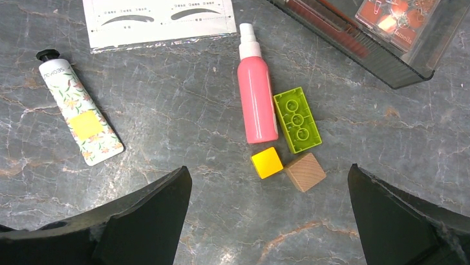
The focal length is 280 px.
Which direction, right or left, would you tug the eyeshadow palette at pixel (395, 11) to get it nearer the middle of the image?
left
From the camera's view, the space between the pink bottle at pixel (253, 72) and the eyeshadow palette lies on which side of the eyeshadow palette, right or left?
left
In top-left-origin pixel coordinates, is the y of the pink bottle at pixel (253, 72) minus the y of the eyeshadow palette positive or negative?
positive
